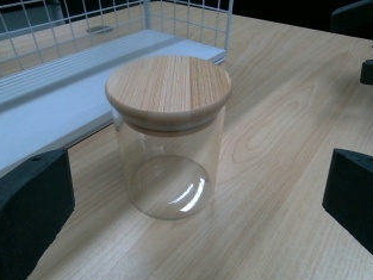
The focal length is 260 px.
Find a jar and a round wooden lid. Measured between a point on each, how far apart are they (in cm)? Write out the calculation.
Jar: pixel (169, 158), depth ≈ 13.5 cm
Round wooden lid: pixel (168, 85), depth ≈ 13.3 cm
Difference across the image ≈ 3.8 cm
Depth difference = 13.5 - 13.3 = 0.2 cm
Total distance = √(difference across the image² + depth difference²) = √(3.8² + 0.2²) = 3.8 cm
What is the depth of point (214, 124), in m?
0.133
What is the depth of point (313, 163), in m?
0.210
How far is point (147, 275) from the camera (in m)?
0.144
